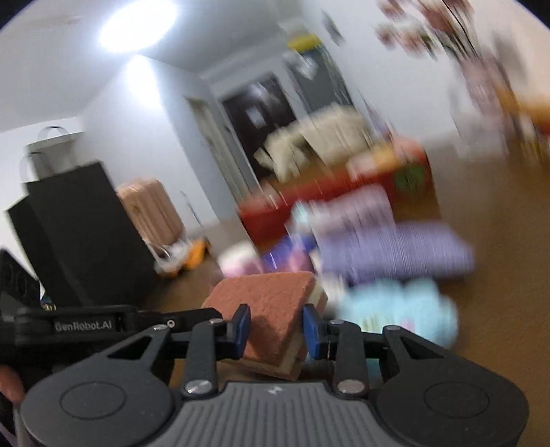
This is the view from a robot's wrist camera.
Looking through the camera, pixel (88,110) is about 2.71 m away.
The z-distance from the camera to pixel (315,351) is 0.09 m.
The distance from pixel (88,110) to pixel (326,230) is 3.98 m.
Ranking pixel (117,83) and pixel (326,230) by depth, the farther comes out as pixel (117,83).
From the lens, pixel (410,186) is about 0.37 m away.
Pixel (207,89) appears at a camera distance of 4.45 m.
